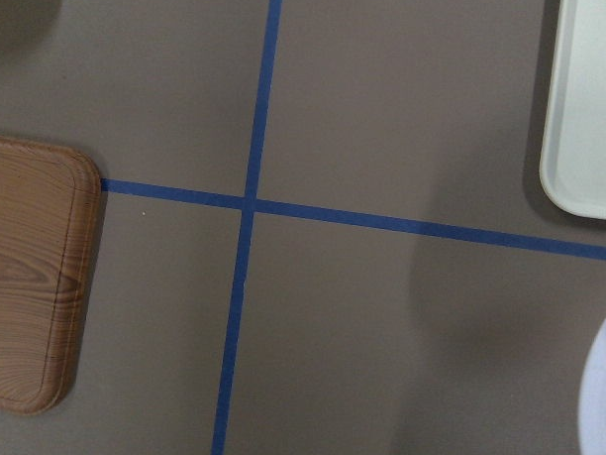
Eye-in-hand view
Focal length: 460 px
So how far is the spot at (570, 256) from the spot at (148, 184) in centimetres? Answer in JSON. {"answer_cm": 34.1}
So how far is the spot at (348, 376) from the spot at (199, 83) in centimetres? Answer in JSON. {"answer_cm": 26.8}
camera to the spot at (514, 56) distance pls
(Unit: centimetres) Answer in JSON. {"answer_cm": 36.1}
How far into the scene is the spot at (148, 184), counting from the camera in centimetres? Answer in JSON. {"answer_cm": 38.4}
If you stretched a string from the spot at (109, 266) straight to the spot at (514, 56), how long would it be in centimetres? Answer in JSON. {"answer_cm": 36.7}
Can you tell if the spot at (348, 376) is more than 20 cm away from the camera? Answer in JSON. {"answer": true}
